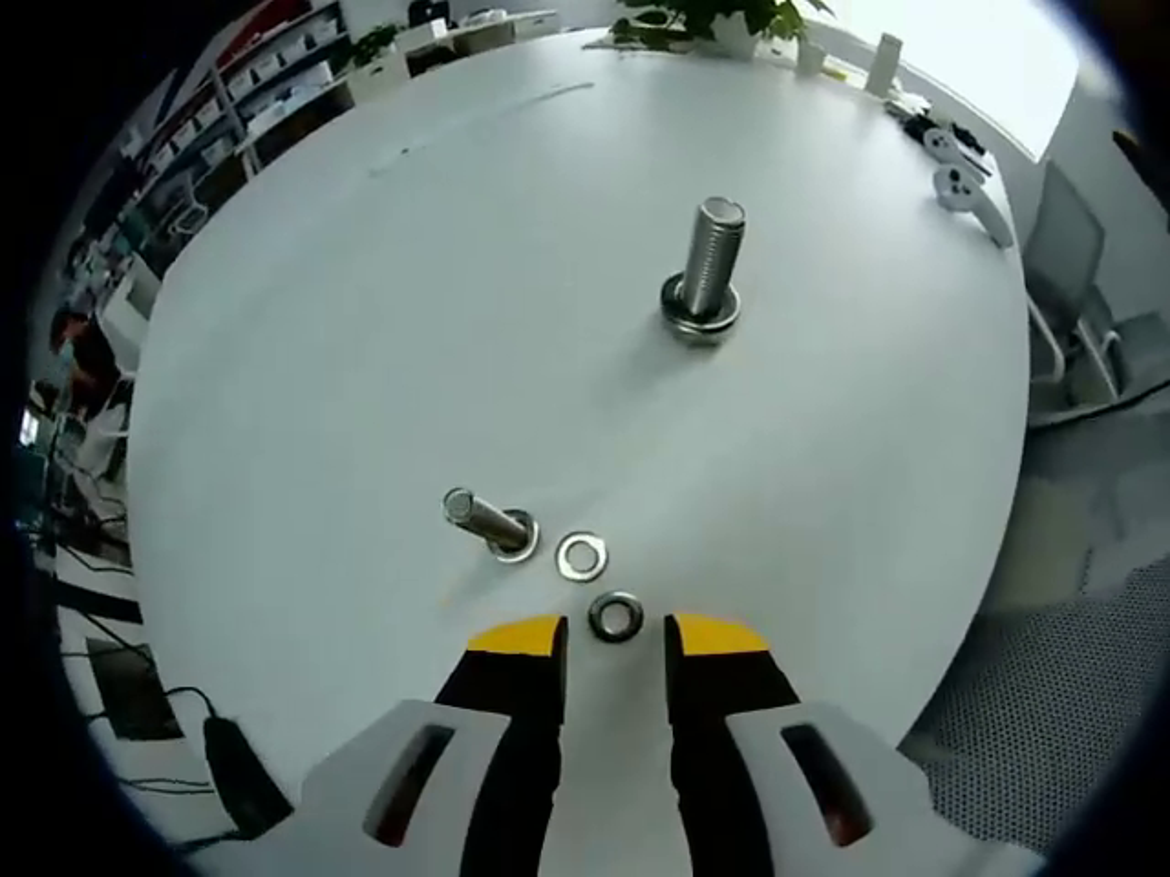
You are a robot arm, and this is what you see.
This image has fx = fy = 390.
Camera-to-silver washer near (582, 556) range, in meters? Answer in JSON. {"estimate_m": 0.137}
Measure how far the small stud near (487, 521) and the silver washer near (582, 556) are from each other. Measure in meters. Answer in JSON. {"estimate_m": 0.050}
Before I do anything, I need to know how wide the silver washer near (582, 556) is. Measure in meters. Answer in JSON. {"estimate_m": 0.019}
What's nearer the camera in this picture, the white tabletop near (366, 311) or the small stud near (487, 521)? Answer in JSON. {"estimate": "small stud"}
What's the depth to the dark washer near (616, 616), in meters? Answer in JSON. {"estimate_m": 0.129}
What is the depth value of the big stud near (706, 271), in meters? Answer in JSON. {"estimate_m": 0.134}
